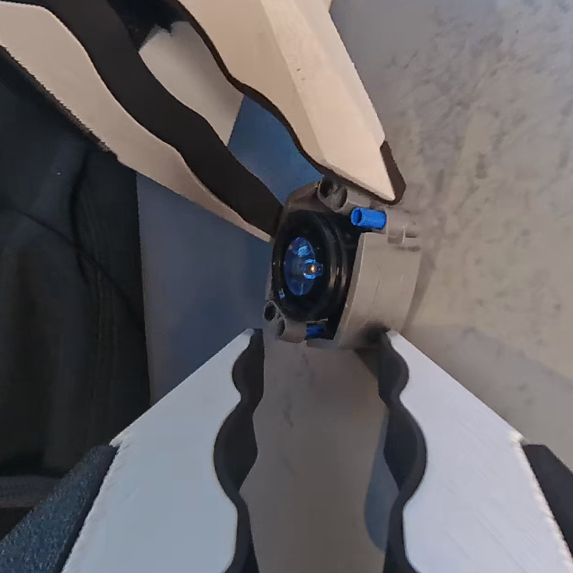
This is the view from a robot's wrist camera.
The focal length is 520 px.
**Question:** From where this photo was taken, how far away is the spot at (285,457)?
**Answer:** 186 mm

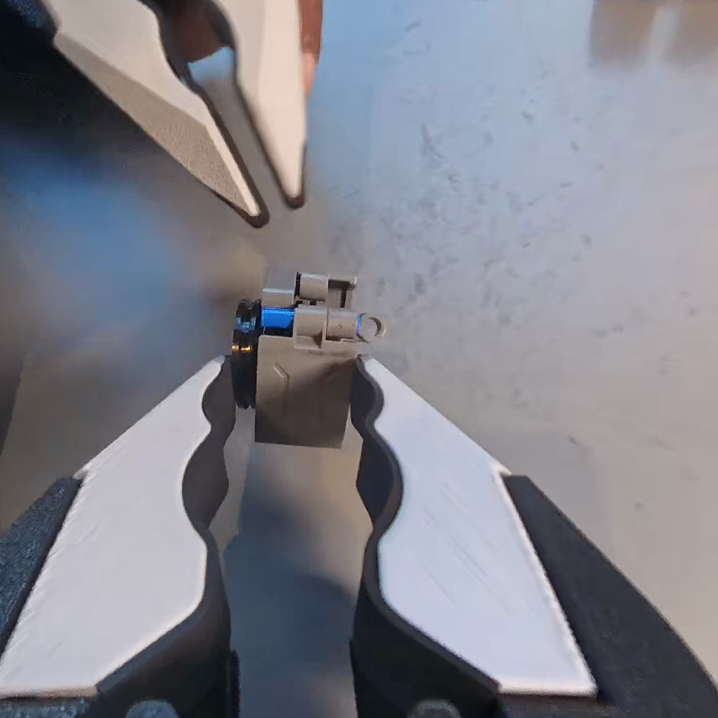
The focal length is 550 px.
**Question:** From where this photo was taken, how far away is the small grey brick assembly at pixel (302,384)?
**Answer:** 137 mm

